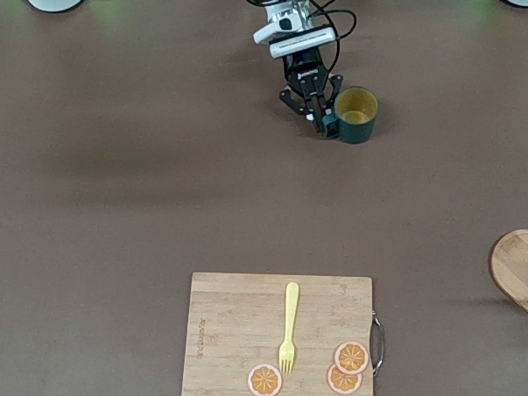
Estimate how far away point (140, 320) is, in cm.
105.1
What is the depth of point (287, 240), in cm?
110.2
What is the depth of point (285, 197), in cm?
113.1
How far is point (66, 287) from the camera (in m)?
1.08
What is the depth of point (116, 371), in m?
1.02
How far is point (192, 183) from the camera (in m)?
1.15
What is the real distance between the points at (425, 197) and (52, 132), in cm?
76.8
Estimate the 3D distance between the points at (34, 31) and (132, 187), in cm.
44.6
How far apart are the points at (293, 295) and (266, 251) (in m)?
0.11
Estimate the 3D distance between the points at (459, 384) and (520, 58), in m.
0.69
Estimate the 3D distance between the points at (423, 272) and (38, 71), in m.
0.90
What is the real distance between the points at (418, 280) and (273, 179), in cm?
33.8
